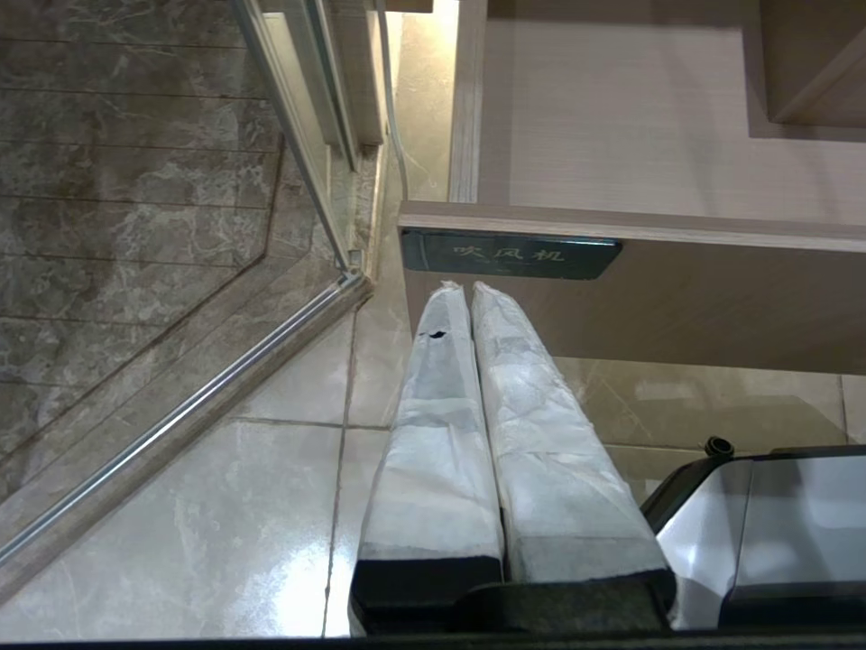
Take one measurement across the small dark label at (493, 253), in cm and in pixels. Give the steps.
Physical size ≈ 9.7 cm
Opposite edges: (401, 248), (612, 261)
Apparent size = √((612 − 401)² + (261 − 248)²) = 211 px
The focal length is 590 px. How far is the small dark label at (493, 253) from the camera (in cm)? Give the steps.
Depth = focal length × physical size ÷ apparent size = 590 × 9.7 ÷ 211 = 27.1 cm
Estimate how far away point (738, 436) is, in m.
0.606
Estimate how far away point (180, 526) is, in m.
0.578
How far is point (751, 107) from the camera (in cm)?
44.9
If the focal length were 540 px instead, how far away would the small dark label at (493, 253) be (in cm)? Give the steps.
Depth = focal length × physical size ÷ apparent size = 540 × 9.7 ÷ 211 = 24.8 cm
